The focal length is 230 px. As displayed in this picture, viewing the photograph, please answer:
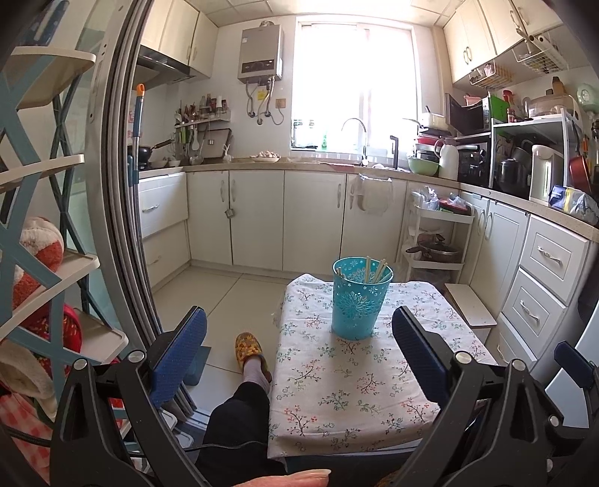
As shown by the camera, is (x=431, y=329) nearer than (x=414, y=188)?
Yes

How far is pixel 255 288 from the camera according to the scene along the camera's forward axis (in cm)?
145.0

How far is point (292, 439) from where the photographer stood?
0.823 ft

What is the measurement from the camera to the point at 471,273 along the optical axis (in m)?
0.988

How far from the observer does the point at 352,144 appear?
1707 millimetres

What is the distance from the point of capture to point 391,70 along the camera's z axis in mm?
1430

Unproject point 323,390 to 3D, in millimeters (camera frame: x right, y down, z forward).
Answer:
(45, 257, 346)

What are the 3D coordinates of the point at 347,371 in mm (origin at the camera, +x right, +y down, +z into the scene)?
(95, 245, 389)

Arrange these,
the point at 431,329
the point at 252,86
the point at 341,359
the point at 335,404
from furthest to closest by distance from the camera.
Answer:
the point at 252,86 → the point at 431,329 → the point at 341,359 → the point at 335,404

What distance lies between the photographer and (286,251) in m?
1.491

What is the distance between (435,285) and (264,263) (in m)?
1.104

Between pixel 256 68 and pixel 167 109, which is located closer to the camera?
pixel 256 68

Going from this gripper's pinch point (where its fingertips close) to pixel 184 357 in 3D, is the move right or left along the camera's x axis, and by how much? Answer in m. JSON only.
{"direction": "left", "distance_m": 0.050}

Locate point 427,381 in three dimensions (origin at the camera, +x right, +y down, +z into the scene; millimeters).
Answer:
(51, 54, 68)

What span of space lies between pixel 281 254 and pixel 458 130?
1.567 metres

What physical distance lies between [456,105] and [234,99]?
1798mm

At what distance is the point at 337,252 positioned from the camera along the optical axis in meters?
1.429

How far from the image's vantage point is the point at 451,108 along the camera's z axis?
1134mm

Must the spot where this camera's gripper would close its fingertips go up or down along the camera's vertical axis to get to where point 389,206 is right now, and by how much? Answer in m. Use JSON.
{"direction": "up", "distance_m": 0.248}

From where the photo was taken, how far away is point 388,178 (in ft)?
3.898

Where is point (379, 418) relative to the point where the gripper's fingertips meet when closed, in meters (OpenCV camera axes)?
(0.132, 0.248, 0.147)

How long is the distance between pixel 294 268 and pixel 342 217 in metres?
0.461

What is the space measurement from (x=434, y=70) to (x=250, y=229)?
2.032 metres

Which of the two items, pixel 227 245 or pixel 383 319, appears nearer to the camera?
pixel 383 319

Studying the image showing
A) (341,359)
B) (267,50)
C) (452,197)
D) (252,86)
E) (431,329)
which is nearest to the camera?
(341,359)

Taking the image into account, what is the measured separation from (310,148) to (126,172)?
63.97 inches

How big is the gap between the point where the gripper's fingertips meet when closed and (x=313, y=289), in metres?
0.557
